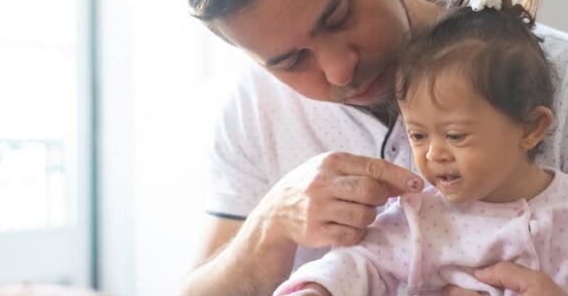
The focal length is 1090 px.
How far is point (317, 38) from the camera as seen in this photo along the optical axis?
1.52m

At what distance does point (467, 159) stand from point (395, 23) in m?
0.31

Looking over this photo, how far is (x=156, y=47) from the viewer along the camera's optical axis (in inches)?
133

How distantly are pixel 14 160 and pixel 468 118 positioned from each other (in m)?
2.23

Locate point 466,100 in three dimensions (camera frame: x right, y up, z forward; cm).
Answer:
(23, 6, 134)

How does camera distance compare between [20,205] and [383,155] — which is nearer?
[383,155]

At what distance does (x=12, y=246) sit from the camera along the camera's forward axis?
3.22 metres

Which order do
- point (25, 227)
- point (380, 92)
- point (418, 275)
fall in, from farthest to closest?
point (25, 227) > point (380, 92) > point (418, 275)

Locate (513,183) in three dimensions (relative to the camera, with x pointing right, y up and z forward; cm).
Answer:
(30, -5, 141)

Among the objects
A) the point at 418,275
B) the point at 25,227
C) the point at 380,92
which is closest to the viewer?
the point at 418,275

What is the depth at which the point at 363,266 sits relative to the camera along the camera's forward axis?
52.7 inches

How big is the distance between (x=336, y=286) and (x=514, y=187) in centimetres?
30

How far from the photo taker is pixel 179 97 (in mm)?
3285

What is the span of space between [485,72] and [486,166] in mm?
117

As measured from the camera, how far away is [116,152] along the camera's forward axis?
3443mm

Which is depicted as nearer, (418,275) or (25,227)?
(418,275)

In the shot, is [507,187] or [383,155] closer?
[507,187]

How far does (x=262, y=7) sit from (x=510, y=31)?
34cm

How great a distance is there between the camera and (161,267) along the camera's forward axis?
11.0 feet

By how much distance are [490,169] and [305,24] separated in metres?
0.34

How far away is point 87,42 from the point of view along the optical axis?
11.3ft

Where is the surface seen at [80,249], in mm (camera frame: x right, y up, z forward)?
(-631, -317, 3439)

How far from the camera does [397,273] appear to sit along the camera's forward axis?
138 centimetres
